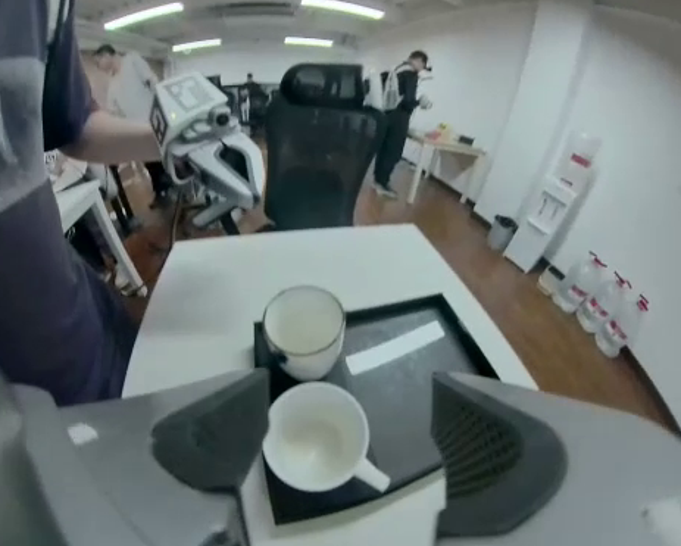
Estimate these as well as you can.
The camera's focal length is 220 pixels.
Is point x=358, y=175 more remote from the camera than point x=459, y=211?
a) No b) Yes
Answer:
a) No
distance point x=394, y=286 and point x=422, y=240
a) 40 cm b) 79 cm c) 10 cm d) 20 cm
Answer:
d) 20 cm
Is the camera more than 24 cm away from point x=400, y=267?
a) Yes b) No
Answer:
a) Yes
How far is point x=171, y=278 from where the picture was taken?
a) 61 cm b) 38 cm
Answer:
b) 38 cm
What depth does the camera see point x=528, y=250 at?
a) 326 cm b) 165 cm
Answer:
b) 165 cm
